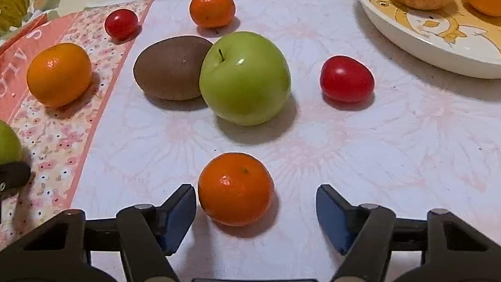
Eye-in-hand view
Query: Does the green fruit at 245,73 span more than 30mm in width? Yes or no?
Result: Yes
Query: in the image, relative to the green fruit at 245,73, is the bowl at 455,38 left or right?
Result: Right
